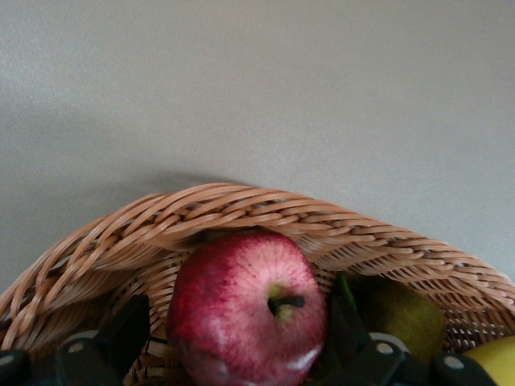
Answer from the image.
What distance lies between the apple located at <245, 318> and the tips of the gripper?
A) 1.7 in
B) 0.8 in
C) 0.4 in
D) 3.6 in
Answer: A
